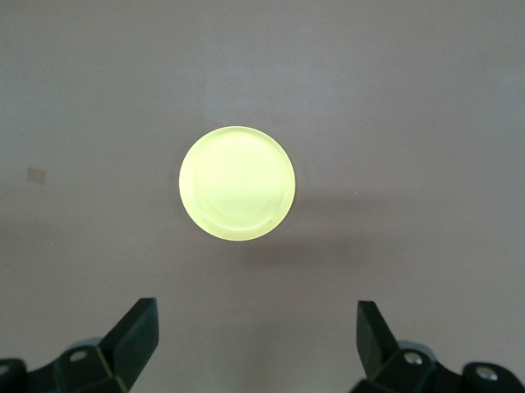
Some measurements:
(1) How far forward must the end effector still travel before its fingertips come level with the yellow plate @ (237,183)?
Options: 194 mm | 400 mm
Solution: 400 mm
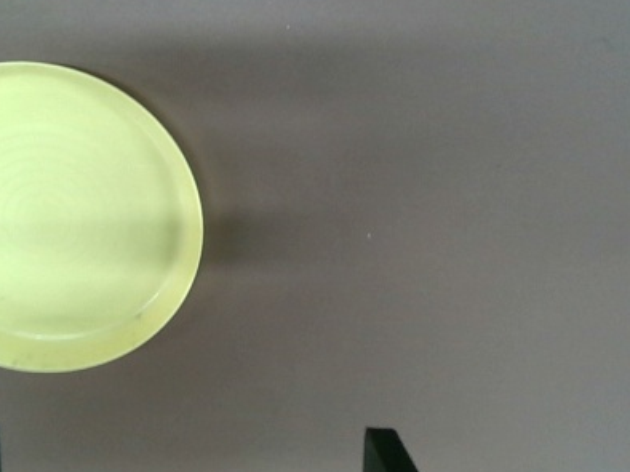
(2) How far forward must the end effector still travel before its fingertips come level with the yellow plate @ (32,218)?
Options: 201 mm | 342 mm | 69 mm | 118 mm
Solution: 201 mm
